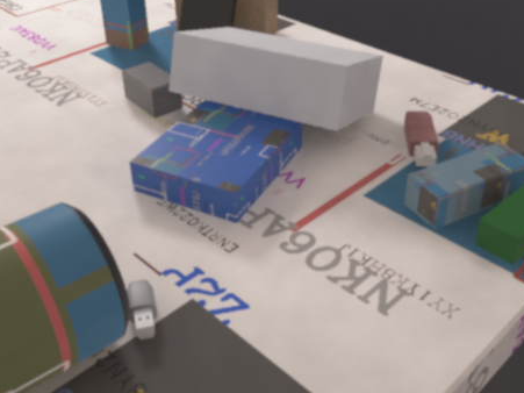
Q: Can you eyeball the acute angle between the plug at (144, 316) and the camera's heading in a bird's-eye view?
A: 14 degrees
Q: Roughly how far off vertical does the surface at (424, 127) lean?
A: 90 degrees
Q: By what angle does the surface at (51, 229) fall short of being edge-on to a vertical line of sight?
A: 84 degrees
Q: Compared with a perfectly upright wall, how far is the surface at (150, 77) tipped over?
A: 90 degrees
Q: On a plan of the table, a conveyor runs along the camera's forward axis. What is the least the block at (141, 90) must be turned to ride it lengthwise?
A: 39 degrees
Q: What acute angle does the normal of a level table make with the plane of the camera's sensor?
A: 36 degrees
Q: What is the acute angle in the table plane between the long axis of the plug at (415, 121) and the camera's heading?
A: 5 degrees
